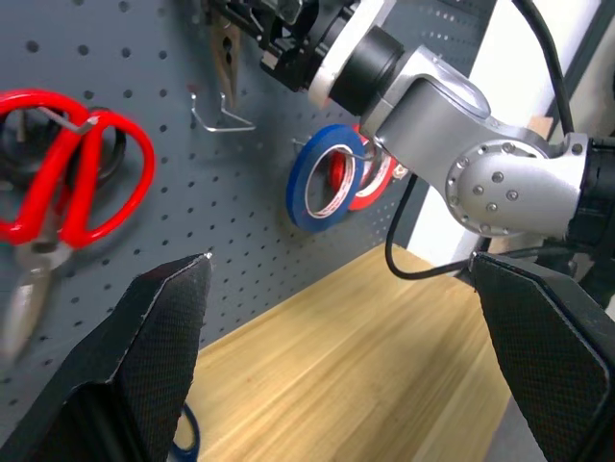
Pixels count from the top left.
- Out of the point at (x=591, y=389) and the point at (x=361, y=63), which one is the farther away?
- The point at (x=361, y=63) is further away.
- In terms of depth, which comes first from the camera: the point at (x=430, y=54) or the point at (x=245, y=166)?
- The point at (x=430, y=54) is closest.
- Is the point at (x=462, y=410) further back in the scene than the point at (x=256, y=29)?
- yes
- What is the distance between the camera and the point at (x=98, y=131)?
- Around 19.4 cm.
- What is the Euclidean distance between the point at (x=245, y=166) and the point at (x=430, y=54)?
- Around 18.3 cm.
